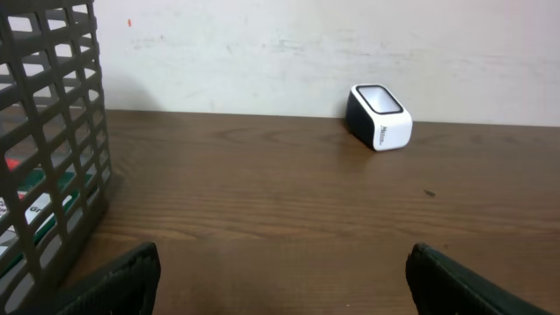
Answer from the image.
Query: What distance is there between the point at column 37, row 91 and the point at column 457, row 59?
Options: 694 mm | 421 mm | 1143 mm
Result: 694 mm
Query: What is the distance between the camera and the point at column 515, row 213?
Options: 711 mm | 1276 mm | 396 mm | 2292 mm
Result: 396 mm
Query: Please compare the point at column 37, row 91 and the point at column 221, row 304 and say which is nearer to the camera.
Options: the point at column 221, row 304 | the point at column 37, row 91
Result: the point at column 37, row 91
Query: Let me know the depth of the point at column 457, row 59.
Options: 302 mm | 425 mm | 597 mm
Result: 597 mm
